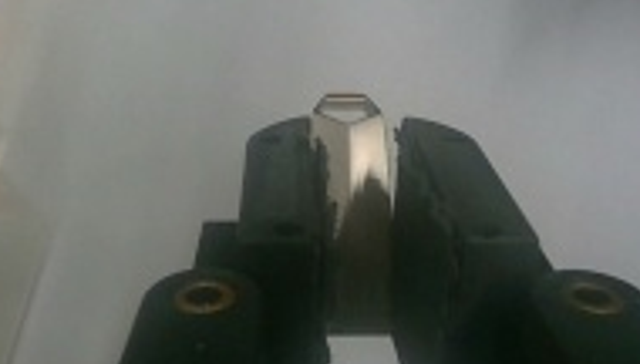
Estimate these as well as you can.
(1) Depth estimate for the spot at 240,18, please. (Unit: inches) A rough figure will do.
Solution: roughly 10 inches
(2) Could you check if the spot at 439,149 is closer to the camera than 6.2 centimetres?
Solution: no
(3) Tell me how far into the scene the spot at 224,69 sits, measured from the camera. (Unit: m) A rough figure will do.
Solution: roughly 0.25 metres
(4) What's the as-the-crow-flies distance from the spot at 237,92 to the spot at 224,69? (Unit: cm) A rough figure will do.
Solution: roughly 1 centimetre
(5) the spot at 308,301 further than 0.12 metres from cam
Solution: no
